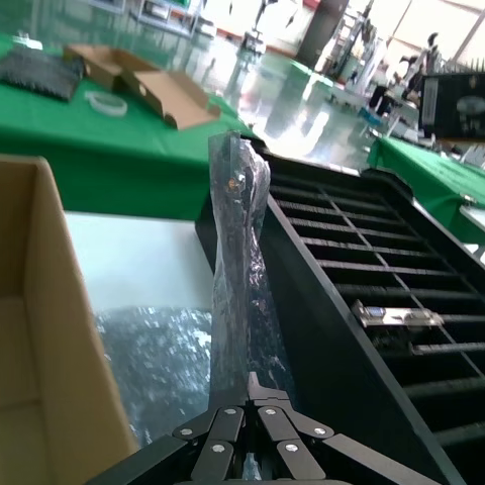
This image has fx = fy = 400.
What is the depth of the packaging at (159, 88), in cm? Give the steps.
Real span ≈ 42.9 cm
Opposite edges: (83, 44), (212, 119)
Span in pixels = sqrt((212 - 83)^2 + (119 - 44)^2) = 149 px
Depth = focal length * real span / span in pixels = 400 * 42.9 / 149 = 115.2 cm
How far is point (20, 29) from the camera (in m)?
3.778
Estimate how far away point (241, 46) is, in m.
6.644
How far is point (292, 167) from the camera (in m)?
0.582
